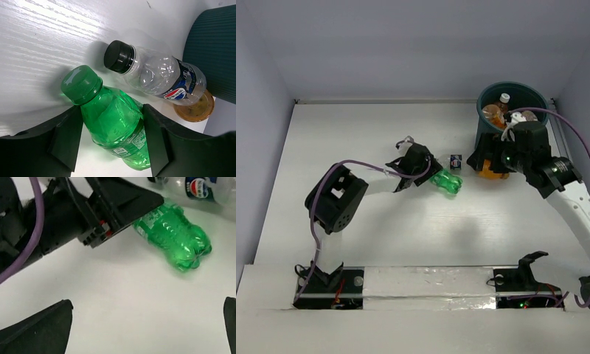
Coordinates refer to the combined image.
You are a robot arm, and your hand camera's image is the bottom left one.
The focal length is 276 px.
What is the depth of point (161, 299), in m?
0.40
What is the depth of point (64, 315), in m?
0.14
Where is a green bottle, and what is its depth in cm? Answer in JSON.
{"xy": [173, 236], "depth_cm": 33.9}
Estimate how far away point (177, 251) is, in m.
0.34
